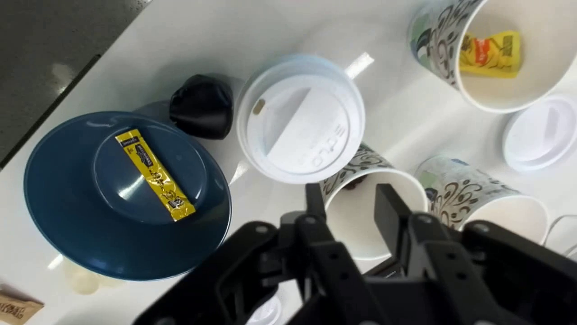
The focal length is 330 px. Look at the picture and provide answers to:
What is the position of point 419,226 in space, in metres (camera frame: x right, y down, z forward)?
(0.048, 0.023, 0.124)

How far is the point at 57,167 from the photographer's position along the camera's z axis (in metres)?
0.292

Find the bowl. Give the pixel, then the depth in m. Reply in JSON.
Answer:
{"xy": [62, 190], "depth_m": 0.308}

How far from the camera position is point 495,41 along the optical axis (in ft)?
0.878

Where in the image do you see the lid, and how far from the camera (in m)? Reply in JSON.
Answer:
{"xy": [308, 131], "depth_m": 0.217}

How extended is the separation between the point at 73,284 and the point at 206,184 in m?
0.210

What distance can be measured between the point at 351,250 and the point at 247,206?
14.3 cm

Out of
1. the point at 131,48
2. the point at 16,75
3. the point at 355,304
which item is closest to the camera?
the point at 355,304

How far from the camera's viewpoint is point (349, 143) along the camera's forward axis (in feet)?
0.728

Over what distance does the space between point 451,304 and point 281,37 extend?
0.275 metres

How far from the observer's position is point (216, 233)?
32.7cm

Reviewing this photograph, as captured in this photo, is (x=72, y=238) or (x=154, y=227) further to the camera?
(x=154, y=227)

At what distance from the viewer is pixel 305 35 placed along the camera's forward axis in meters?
0.305

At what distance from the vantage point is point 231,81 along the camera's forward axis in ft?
1.038

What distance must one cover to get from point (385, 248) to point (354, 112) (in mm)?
134

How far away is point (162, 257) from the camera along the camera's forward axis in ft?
1.112

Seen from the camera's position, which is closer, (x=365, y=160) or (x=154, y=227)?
(x=365, y=160)

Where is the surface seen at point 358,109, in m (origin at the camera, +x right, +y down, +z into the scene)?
(0.043, -0.036, 0.214)

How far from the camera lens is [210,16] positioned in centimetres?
29.0
